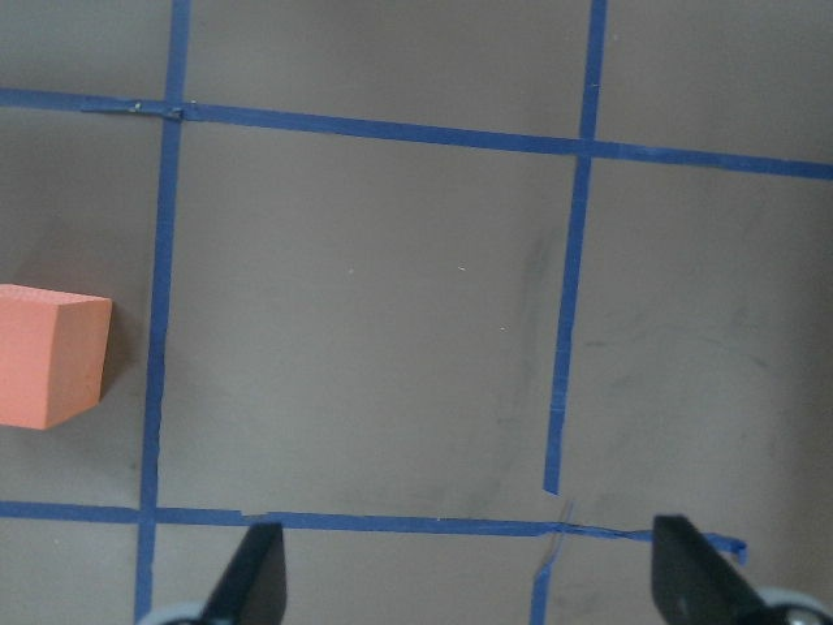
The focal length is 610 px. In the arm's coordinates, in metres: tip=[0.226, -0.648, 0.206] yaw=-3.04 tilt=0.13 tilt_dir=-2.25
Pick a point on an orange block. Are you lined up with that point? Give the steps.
Orange block: at (54, 332)
Where the gripper would land: (410, 406)
Error right in the image ≈ -0.179 m
Error up in the image ≈ 0.053 m
Image right, in the arm's axes = (cos(yaw), sin(yaw)) = (cos(-3.04), sin(-3.04)) = (-0.995, -0.101)
Image up, in the arm's axes = (-sin(yaw), cos(yaw)) = (0.101, -0.995)
Move = error right × image right + error up × image up = -0.179 × (-0.995, -0.101) + 0.053 × (0.101, -0.995) = (0.183, -0.035) m
Target = tip + move = (0.226, -0.648) + (0.183, -0.035) = (0.409, -0.683) m
Distance to move = √(0.183² + (-0.035)²) = 0.186 m
Lined up (within 0.02 m)? 0.186 ≥ 0.02, so no
